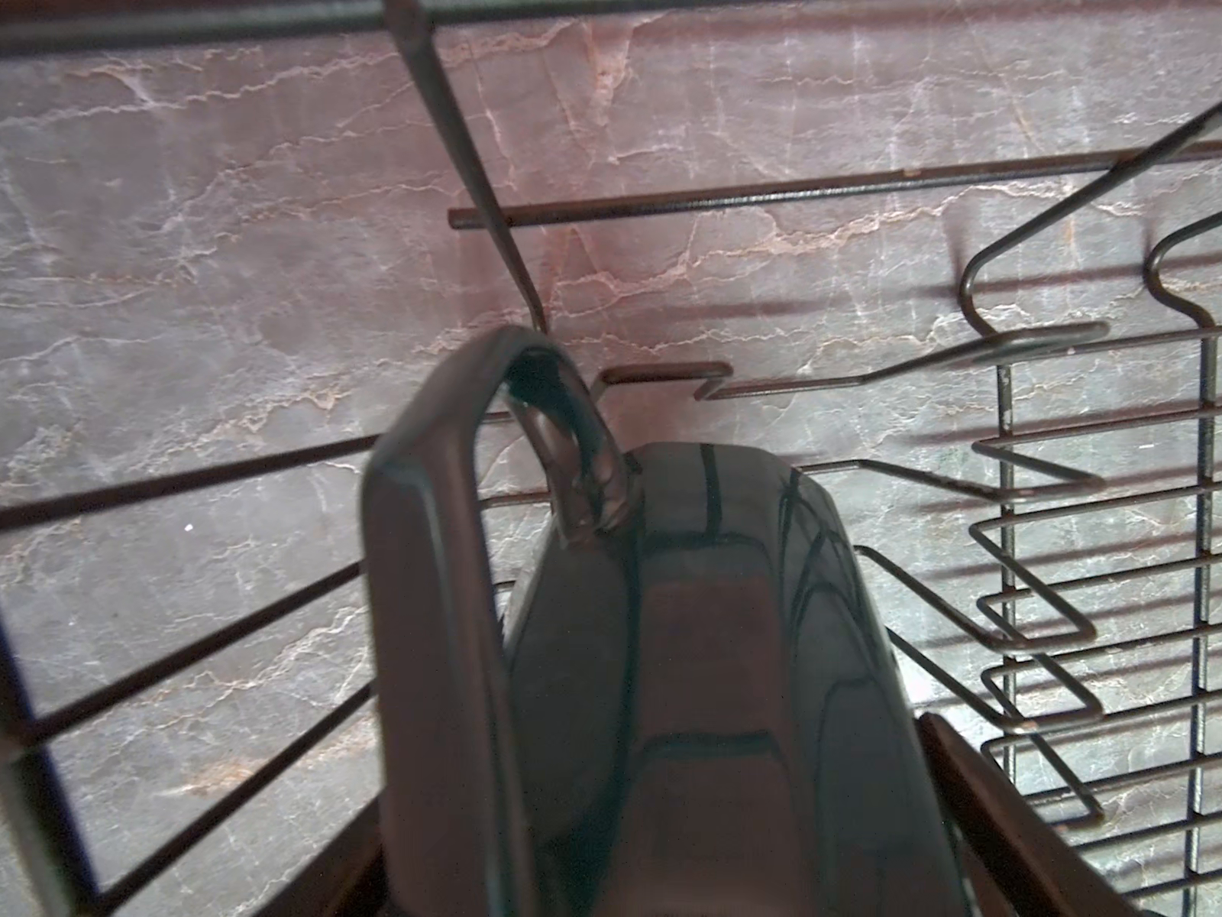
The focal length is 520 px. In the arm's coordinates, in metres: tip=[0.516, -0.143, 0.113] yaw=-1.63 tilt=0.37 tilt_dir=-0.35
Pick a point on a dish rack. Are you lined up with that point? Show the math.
Dish rack: pixel (1204, 845)
Where the gripper would land: (658, 571)
Offset right in the image ≈ 0.251 m
Offset up in the image ≈ -0.134 m
Image right, in the arm's axes = (cos(yaw), sin(yaw)) = (cos(-1.63), sin(-1.63)) = (-0.059, -0.998)
Image up, in the arm's axes = (-sin(yaw), cos(yaw)) = (0.998, -0.059)
Move = offset right × image right + offset up × image up = 0.251 × (-0.059, -0.998) + (-0.134) × (0.998, -0.059) = (-0.149, -0.243) m
New position = tip + move = (0.516, -0.143) + (-0.149, -0.243) = (0.367, -0.386) m
Length of the move = √((-0.149)² + (-0.243)²) = 0.285 m
Lined up (within 0.02 m)? 0.285 ≥ 0.02, so no
